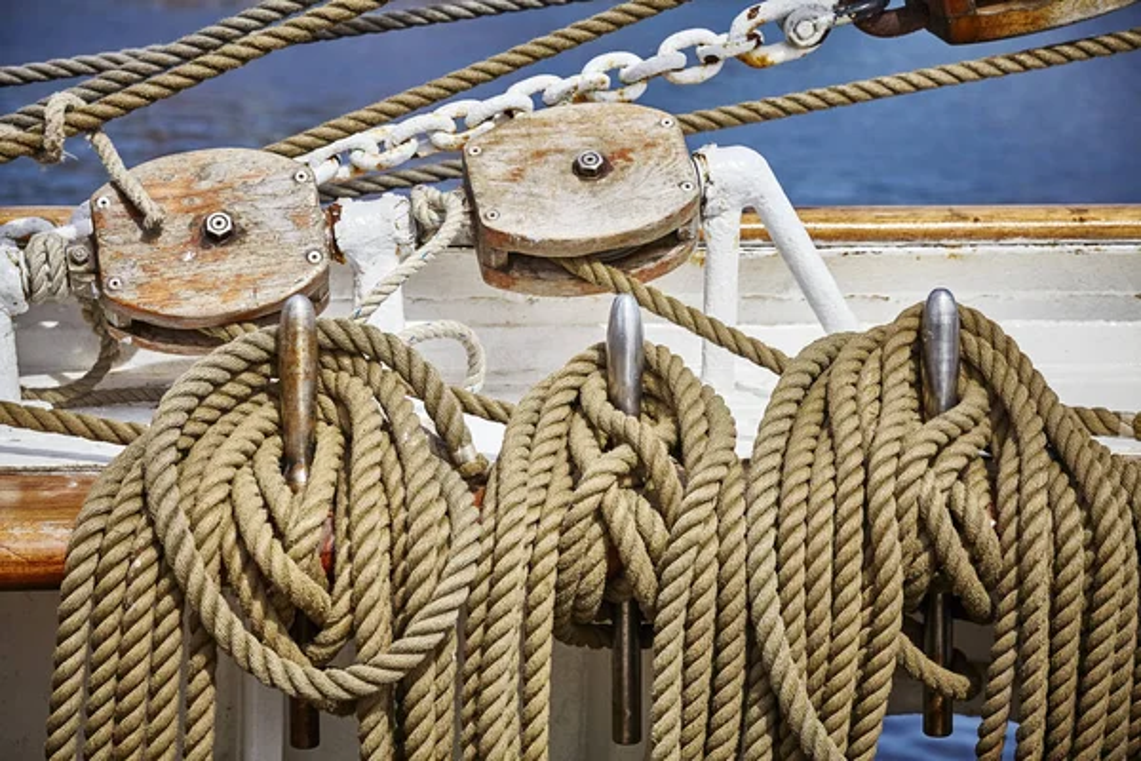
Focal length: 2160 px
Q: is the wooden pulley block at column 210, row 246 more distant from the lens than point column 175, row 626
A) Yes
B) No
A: A
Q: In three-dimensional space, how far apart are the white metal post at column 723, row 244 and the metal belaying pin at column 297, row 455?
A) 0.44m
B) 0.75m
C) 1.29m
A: B
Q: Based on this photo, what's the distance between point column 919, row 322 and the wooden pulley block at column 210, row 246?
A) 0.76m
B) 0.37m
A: A
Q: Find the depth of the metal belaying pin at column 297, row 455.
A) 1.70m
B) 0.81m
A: A
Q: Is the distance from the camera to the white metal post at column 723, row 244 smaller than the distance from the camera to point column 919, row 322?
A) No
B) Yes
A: A
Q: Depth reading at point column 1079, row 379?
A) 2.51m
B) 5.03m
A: A
